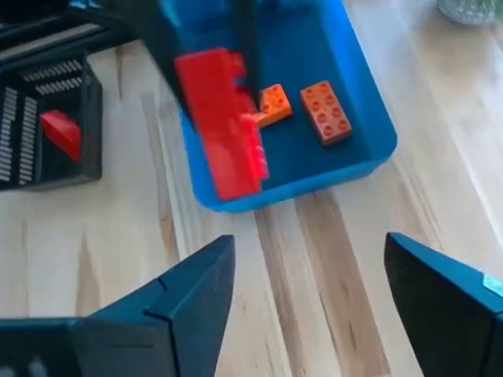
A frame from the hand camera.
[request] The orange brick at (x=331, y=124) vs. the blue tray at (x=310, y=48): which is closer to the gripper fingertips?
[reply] the orange brick
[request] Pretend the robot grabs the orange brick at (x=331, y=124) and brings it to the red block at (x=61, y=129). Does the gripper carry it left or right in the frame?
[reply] left
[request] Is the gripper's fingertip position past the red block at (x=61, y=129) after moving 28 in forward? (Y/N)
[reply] Y
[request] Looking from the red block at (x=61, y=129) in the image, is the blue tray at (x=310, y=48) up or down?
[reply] up
